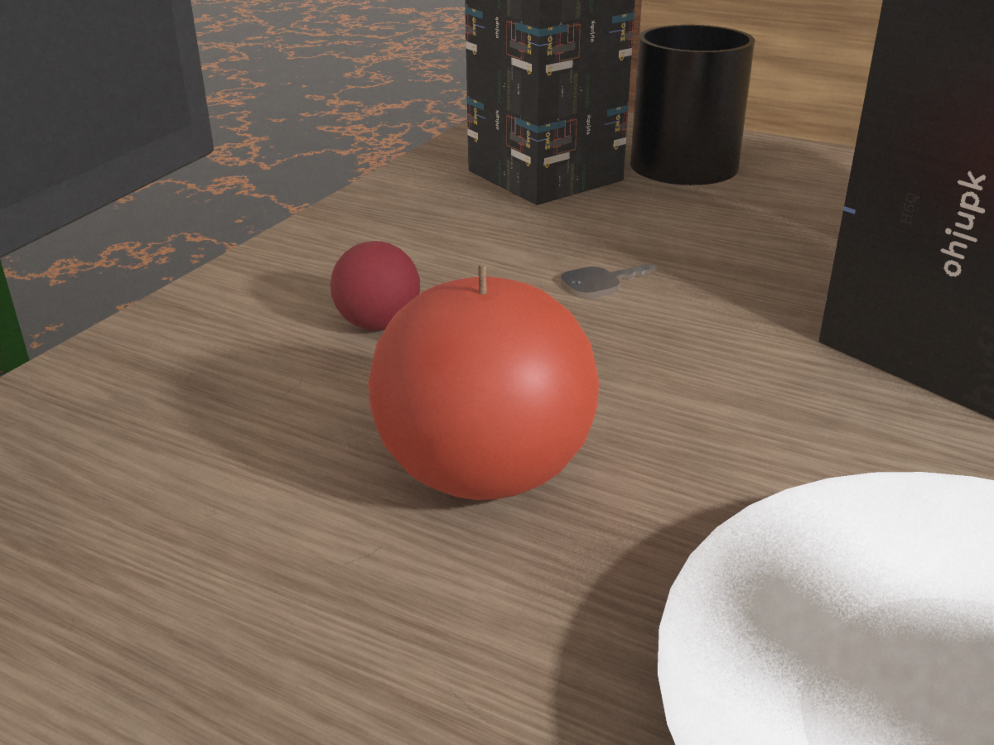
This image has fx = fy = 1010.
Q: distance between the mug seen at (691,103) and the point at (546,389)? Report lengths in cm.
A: Straight line: 32.6 centimetres.
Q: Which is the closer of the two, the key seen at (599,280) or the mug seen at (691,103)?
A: Closer: the key
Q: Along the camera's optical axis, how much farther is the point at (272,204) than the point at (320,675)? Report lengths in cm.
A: Looks like 227.0 centimetres.
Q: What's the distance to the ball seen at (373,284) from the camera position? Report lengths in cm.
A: 43.0 centimetres, roughly.
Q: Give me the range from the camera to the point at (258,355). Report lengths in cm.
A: Roughly 43.8 centimetres.
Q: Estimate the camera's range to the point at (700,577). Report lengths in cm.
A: Close to 29.0 centimetres.
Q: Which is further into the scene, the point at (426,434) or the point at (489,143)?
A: The point at (489,143) is the more distant one.
